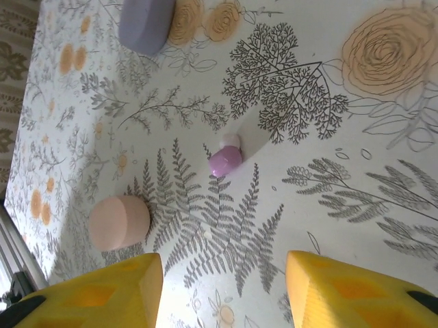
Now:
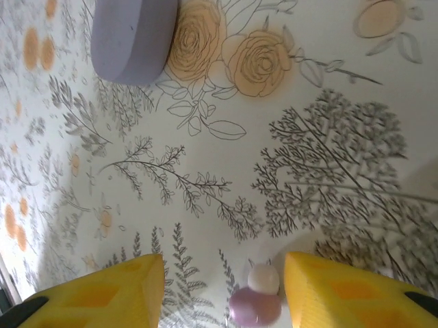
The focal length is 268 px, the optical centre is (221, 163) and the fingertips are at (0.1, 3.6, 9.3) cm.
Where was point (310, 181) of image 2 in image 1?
[253, 77]
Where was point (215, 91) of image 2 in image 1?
[198, 45]
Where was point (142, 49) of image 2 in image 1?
[152, 25]
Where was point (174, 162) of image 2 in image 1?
[173, 98]
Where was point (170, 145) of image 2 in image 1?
[170, 88]
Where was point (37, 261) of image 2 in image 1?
[60, 226]
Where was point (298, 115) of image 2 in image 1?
[244, 43]
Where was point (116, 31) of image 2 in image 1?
[137, 16]
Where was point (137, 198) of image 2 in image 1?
[147, 134]
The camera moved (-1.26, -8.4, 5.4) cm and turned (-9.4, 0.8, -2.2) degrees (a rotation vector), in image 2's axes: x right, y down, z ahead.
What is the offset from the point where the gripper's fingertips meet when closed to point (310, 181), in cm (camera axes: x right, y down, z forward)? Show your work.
Match in image 1: (253, 77)
Lens distortion: small
With the camera's turn undone = (253, 77) rotated by (9.4, -0.8, 2.2) degrees = (256, 27)
Disparity in y = 27 − 181 = -154 px
Pixels from centre = 27 − 163 = -136 px
Depth = (focal length × move down − pixels from centre × move ahead) ÷ disparity = (268 × (-8.4) − (-136) × 5.4) ÷ (-154) = (-2251.2 − (-734.4)) ÷ (-154) = -1516.8 ÷ (-154) = 9.8 cm
Right of the camera = (x − centre x) × depth ÷ focal length = (310 − 221) × 9.8 ÷ 268 = 3.3 cm
Down from the camera = (y − centre y) × depth ÷ focal length = (181 − 163) × 9.8 ÷ 268 = 0.7 cm
From the fingertips = (right, down, depth) − fingertips = (3.3, 0.7, 9.8) − (0.1, 3.6, 9.3) = (3.2, -2.9, 0.5) cm
Between the fingers? no
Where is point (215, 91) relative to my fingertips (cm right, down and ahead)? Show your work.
Match in image 1: (198, 45)
Lens distortion: small
With the camera's turn undone = (198, 45) rotated by (9.4, -0.8, 2.2) degrees = (198, -13)
Disparity in y = -13 − 91 = -104 px
Pixels from centre = -13 − 163 = -176 px
Depth = (focal length × move down − pixels from centre × move ahead) ÷ disparity = (268 × (-8.4) − (-176) × 5.4) ÷ (-104) = (-2251.2 − (-950.4)) ÷ (-104) = -1300.8 ÷ (-104) = 12.5 cm
Right of the camera = (x − centre x) × depth ÷ focal length = (215 − 221) × 12.5 ÷ 268 = -0.3 cm
Down from the camera = (y − centre y) × depth ÷ focal length = (91 − 163) × 12.5 ÷ 268 = -3.4 cm
From the fingertips = (right, down, depth) − fingertips = (-0.3, -3.4, 12.5) − (0.1, 3.6, 9.3) = (-0.4, -7.0, 3.2) cm
Between the fingers? no
